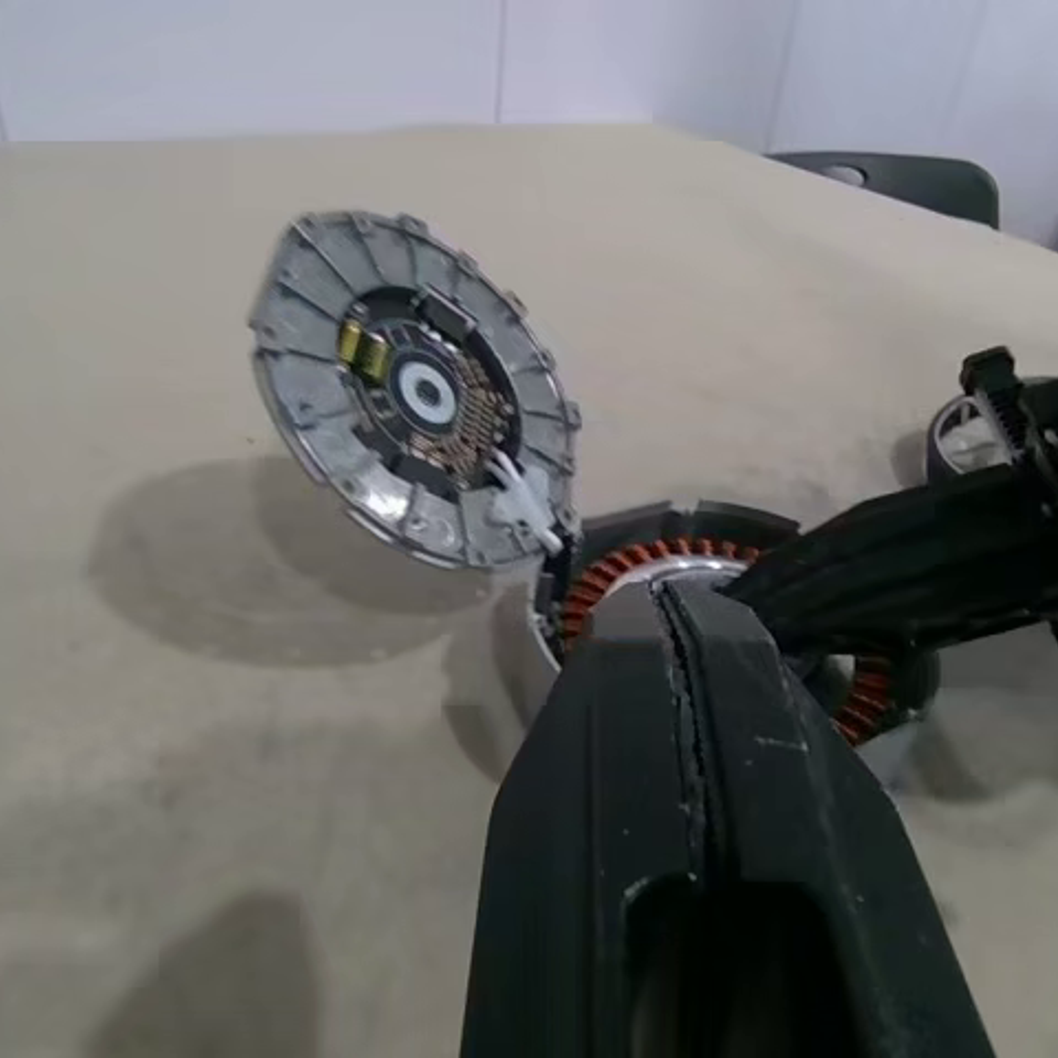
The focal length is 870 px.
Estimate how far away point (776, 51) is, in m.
0.910
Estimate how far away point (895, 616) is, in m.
0.171
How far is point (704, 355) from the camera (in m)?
0.368
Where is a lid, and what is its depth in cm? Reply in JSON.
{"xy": [408, 384], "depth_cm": 20.1}
